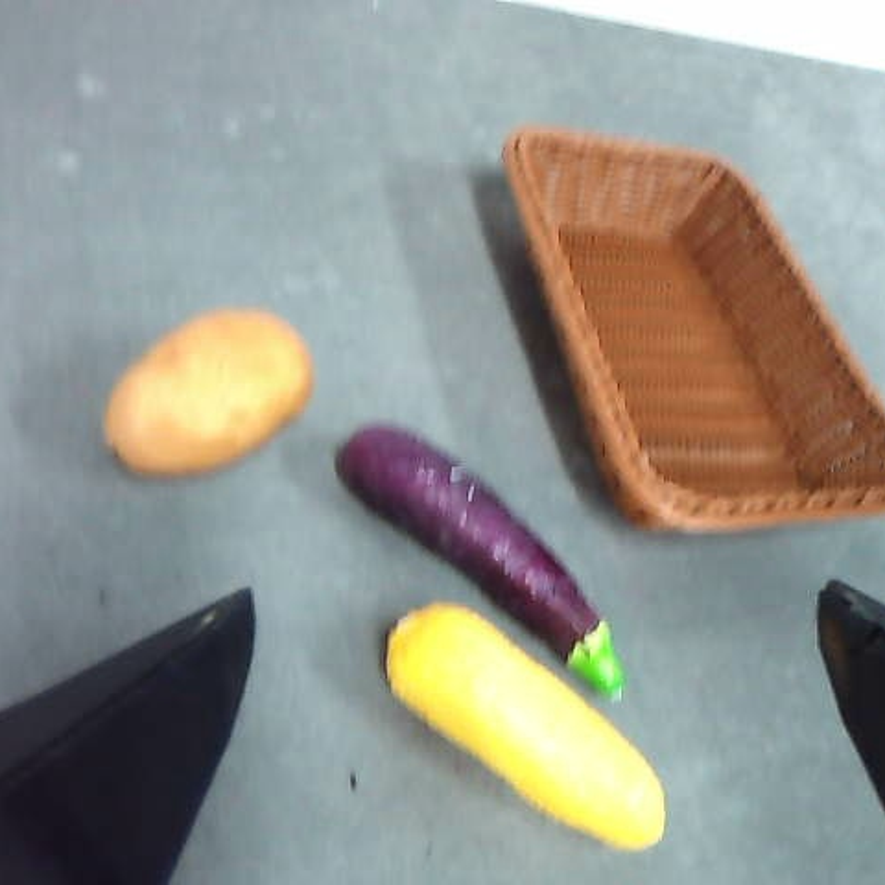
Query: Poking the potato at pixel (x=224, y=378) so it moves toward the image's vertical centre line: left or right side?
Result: left
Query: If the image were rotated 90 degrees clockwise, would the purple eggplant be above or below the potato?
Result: below
